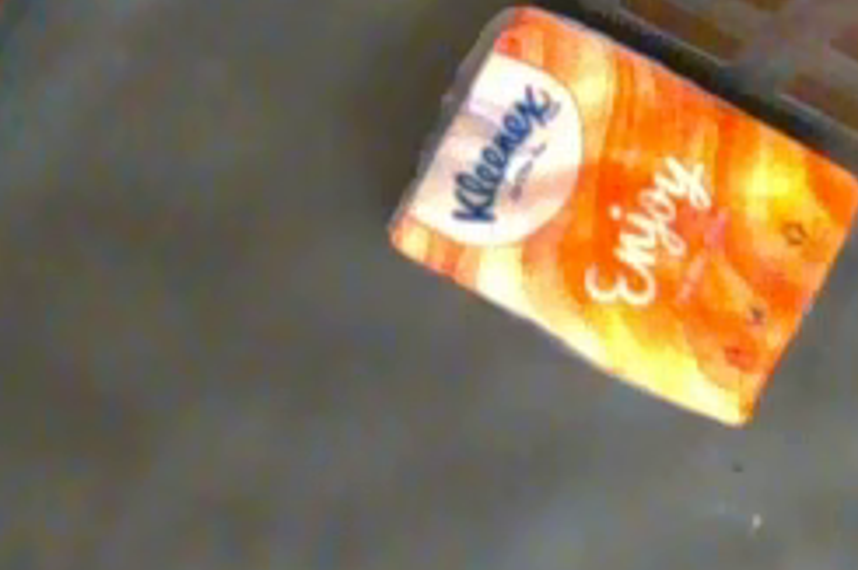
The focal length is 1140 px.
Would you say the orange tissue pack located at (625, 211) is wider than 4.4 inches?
no
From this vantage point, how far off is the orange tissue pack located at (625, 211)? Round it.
26 centimetres
